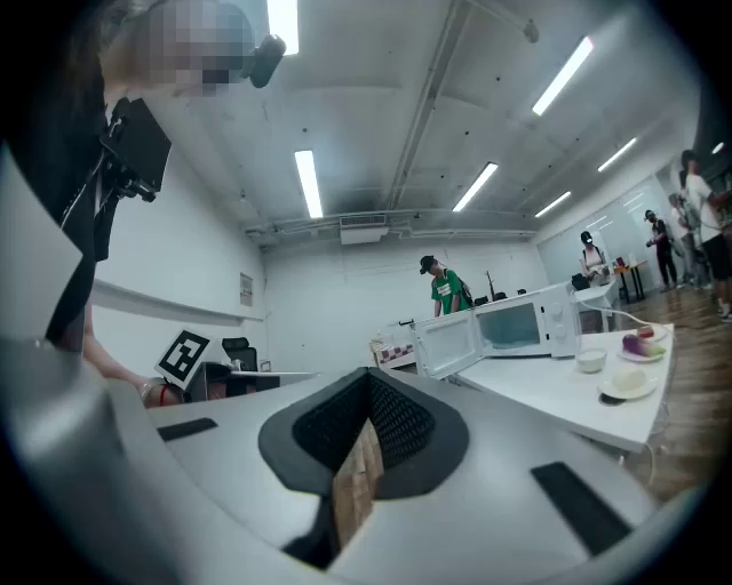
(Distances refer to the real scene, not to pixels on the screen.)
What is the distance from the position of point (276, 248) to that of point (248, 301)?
1470mm

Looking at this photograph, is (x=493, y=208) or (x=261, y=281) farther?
(x=493, y=208)

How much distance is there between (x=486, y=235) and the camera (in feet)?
13.863

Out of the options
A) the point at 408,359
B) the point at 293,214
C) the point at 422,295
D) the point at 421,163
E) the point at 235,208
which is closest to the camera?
the point at 408,359

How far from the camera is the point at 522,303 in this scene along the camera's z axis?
0.542 metres

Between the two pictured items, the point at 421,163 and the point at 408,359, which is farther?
the point at 421,163

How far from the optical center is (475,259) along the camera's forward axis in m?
4.074

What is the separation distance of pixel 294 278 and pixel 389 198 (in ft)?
8.523

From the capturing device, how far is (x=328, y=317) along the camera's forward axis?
342.8cm

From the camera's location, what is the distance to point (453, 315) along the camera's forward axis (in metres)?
0.713

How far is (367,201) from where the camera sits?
3.296m

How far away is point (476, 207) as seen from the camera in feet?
13.043

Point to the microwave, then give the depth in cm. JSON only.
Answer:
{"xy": [514, 323], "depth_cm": 75.1}

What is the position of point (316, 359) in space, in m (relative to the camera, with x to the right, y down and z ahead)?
(-1.048, 1.426, 3.180)

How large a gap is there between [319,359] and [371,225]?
2.832 meters

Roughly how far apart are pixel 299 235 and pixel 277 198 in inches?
47.76

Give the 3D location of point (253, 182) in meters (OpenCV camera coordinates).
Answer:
(-1.807, -1.639, 2.148)

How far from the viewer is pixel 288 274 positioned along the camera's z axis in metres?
3.555
